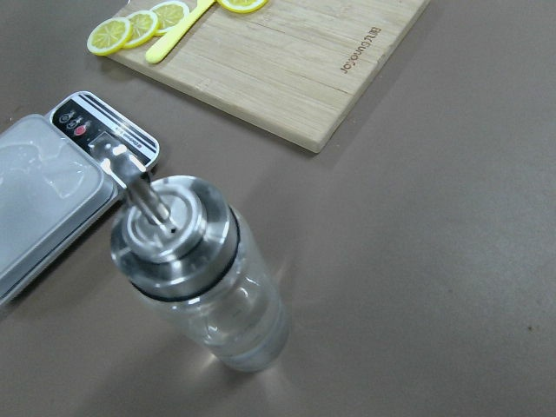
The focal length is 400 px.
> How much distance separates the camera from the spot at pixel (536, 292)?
28.5 cm
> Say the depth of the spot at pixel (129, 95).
44.8 cm
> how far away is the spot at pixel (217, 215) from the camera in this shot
16.3 cm
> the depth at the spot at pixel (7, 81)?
49.5 cm
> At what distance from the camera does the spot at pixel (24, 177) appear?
36.0 cm
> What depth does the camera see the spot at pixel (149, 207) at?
14.7 cm
